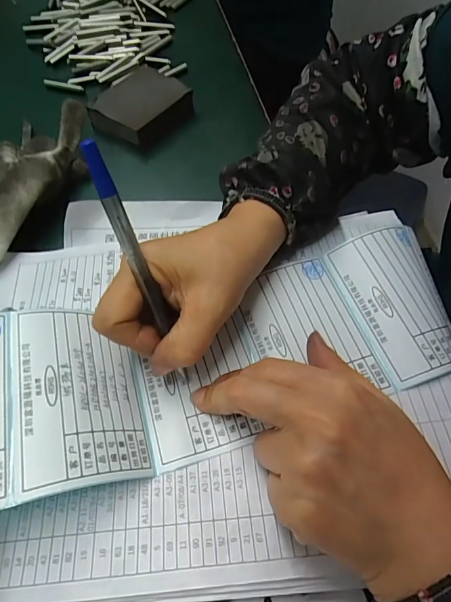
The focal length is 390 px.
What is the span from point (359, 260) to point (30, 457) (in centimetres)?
21.9

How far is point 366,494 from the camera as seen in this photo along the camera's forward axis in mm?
163

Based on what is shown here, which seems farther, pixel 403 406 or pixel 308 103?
pixel 308 103

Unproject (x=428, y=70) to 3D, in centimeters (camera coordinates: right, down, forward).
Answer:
(12.6, -14.6, 24.1)

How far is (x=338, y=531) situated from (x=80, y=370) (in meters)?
0.14

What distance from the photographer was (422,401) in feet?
0.74

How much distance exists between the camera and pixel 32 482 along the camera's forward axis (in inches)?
6.78

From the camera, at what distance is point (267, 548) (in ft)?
0.63

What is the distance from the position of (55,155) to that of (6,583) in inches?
10.83

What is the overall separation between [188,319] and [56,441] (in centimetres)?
8.4

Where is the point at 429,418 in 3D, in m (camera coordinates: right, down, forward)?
(0.111, 0.063, 0.221)

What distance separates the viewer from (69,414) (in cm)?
19.3

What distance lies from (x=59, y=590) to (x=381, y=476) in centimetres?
15.2

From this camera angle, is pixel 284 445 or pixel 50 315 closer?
pixel 284 445

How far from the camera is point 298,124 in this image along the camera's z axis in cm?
26.5

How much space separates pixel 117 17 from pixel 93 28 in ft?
0.11

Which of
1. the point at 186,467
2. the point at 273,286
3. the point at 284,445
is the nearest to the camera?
the point at 284,445

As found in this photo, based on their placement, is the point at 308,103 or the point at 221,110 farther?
the point at 221,110

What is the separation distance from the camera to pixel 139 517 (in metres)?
0.20

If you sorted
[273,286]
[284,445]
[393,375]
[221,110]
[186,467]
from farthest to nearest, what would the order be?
1. [221,110]
2. [273,286]
3. [393,375]
4. [186,467]
5. [284,445]

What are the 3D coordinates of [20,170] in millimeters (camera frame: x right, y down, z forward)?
(-155, -99, 279)

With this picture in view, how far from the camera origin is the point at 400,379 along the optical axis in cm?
23.0

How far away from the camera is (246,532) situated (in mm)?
194
